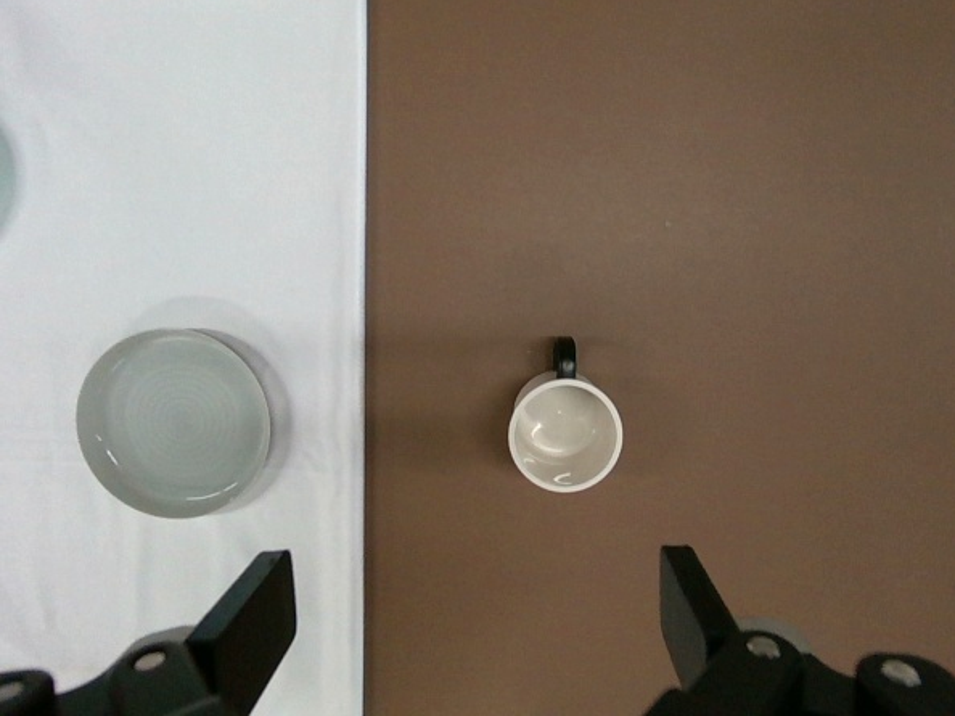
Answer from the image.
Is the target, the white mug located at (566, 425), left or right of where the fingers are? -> right
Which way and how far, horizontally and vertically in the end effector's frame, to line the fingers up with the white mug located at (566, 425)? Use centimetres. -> right 6.0 cm, down 7.7 cm
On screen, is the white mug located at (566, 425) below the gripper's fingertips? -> no
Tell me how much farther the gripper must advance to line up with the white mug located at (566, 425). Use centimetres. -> 41.8 cm
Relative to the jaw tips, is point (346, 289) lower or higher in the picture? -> higher
